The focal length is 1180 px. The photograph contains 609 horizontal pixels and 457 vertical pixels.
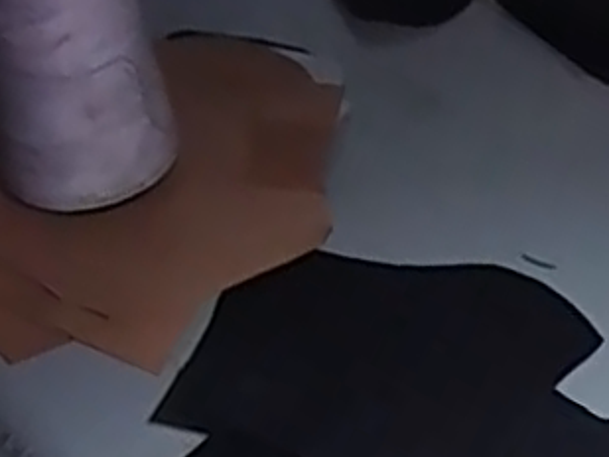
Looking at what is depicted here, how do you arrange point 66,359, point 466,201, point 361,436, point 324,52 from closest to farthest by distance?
1. point 361,436
2. point 66,359
3. point 466,201
4. point 324,52

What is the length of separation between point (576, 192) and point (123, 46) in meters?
0.229

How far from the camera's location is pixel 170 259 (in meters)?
0.537

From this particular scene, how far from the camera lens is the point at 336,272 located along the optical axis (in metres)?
0.535

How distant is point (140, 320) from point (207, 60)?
17.0 centimetres

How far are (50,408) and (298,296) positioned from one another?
11.6cm

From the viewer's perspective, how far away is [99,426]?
49.1 cm

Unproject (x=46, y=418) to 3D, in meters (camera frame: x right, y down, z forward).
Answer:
(-0.107, 0.079, 0.497)

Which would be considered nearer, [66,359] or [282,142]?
[66,359]

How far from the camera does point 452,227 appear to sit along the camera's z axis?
1.822ft

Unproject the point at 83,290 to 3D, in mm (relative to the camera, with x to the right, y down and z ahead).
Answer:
(-98, 27, 529)

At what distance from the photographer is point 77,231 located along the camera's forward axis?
546mm

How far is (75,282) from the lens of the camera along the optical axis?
0.530m

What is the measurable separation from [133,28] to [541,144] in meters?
0.215

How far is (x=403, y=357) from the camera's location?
497 mm

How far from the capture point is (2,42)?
48.4cm

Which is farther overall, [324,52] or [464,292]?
[324,52]

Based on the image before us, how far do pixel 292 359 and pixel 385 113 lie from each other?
16.1cm

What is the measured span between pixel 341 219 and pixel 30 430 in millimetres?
167

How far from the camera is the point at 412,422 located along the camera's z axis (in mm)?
472

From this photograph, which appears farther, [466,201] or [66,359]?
[466,201]

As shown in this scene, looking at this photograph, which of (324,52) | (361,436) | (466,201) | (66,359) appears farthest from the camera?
(324,52)

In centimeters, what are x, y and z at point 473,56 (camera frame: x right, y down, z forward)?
(9.2, -9.4, 64.1)
